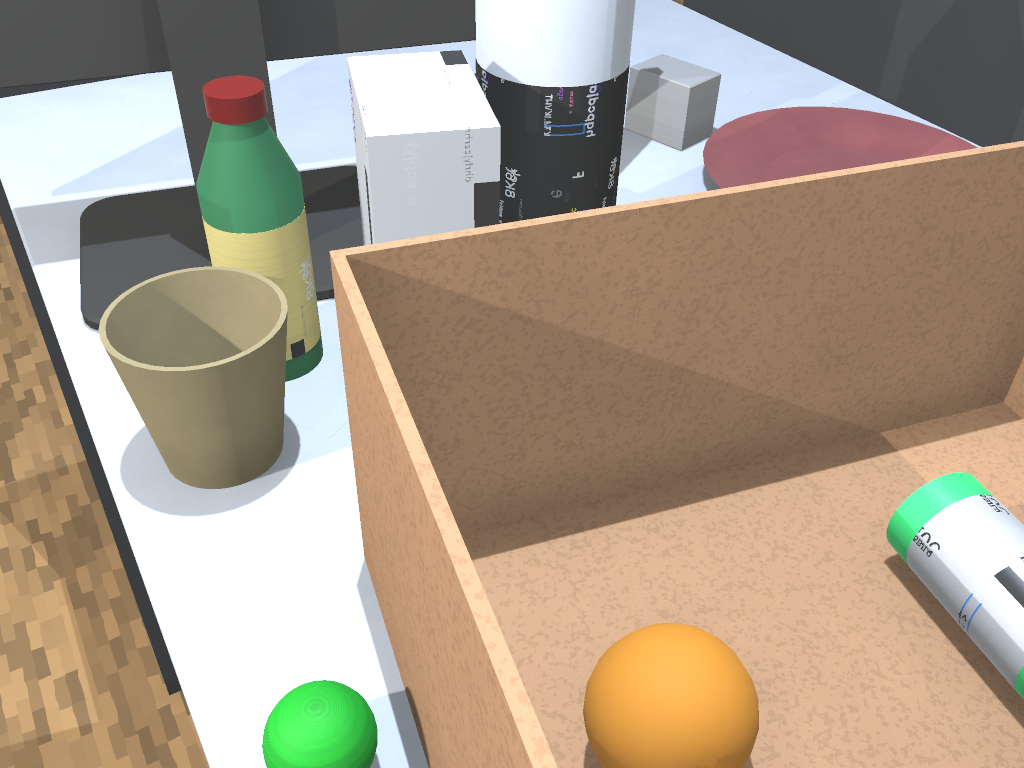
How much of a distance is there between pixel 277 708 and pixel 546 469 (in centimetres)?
16.6

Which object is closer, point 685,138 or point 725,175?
point 725,175

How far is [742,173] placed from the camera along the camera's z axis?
30.08 inches

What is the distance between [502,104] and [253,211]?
15.0 cm

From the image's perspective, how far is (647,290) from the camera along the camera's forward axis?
1.363 feet

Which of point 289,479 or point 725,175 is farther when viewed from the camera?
point 725,175

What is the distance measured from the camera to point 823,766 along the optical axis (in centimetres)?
38.2

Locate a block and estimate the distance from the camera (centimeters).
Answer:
(672, 101), 79.9 centimeters

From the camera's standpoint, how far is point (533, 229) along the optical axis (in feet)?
1.235

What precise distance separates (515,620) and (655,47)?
74.7 cm

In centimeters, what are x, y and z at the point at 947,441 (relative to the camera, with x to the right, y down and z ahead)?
(24.0, 3.2, 53.3)

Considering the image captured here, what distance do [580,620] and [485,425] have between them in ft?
0.319

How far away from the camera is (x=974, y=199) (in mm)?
450

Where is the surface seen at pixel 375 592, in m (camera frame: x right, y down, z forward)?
(-0.063, 0.096, 0.446)

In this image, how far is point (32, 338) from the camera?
2110 mm

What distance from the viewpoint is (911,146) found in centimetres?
80.8

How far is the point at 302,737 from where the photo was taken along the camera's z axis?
34.7cm

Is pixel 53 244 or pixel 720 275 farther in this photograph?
pixel 53 244

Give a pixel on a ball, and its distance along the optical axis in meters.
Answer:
[320, 728], 0.348 meters
